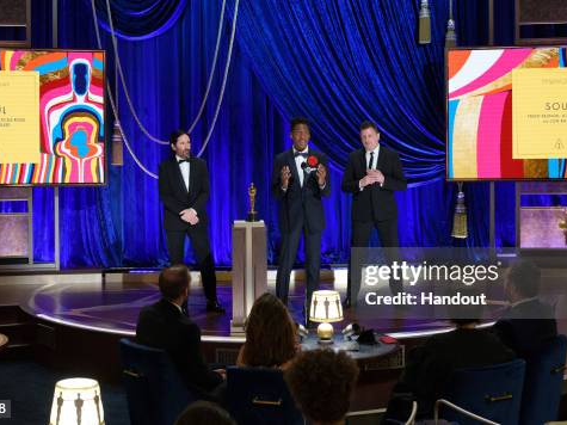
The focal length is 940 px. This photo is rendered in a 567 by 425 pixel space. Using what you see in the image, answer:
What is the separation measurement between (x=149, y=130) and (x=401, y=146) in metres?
2.29

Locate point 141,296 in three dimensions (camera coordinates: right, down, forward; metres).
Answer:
(-1.14, 0.68, 7.58)

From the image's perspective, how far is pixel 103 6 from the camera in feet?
27.8

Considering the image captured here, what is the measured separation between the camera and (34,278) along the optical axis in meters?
8.32

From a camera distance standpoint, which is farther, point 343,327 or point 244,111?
point 244,111

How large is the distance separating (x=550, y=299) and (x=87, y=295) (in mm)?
3602

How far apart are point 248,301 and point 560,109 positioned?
3565 mm

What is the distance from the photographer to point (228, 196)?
8.71m

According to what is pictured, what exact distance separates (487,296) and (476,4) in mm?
2957

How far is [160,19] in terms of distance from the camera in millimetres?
8526

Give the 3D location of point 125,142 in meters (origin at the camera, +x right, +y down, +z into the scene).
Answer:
(-1.43, -0.63, 8.54)

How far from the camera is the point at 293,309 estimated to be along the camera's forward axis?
265 inches

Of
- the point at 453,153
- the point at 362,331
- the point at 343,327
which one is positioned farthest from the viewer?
the point at 453,153

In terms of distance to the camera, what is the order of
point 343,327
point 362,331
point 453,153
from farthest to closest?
point 453,153, point 343,327, point 362,331

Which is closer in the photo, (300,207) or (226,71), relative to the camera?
(300,207)

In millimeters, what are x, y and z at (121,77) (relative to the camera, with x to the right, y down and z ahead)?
(-1452, -1212, 8448)

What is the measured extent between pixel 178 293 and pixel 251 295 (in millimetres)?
1771

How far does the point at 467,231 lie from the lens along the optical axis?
8380 millimetres

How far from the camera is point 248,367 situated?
3428mm

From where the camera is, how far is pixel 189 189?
21.8 feet

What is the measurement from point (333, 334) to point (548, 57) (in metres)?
4.07

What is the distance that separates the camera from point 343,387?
8.39ft

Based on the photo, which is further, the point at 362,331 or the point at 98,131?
the point at 98,131
